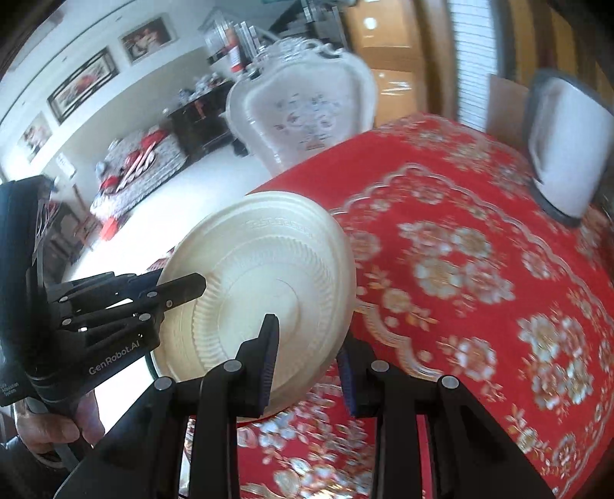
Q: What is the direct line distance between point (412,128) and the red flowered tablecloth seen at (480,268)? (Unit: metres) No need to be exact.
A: I get 0.41 m.
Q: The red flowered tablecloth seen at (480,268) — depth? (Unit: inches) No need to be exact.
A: Somewhere near 9 in.
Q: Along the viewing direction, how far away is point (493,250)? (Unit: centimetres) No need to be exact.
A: Point (493,250) sits about 23 cm away.
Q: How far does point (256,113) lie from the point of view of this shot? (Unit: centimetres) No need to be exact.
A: Approximately 63 cm.
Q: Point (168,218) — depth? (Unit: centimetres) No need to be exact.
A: Its depth is about 202 cm.
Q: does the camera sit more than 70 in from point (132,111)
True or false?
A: True
